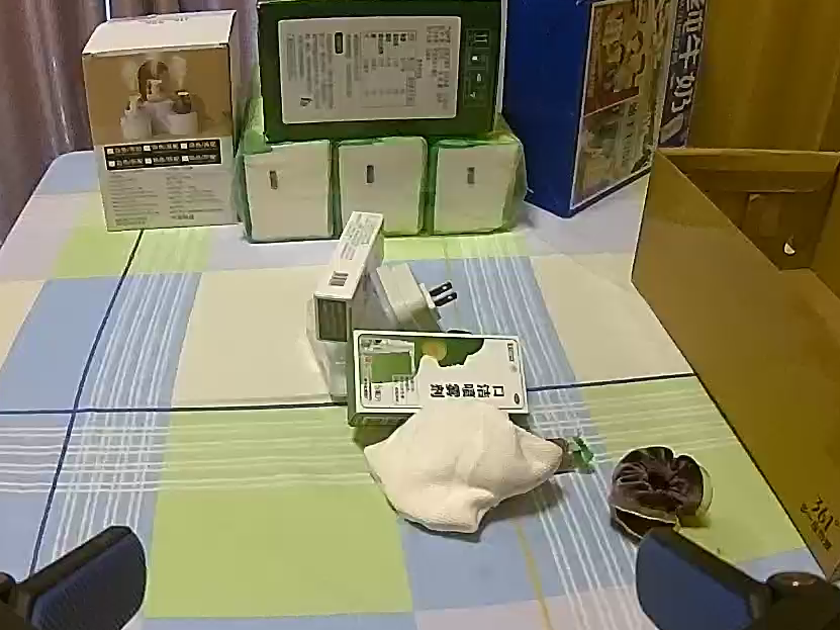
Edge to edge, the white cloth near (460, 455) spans 8 cm.
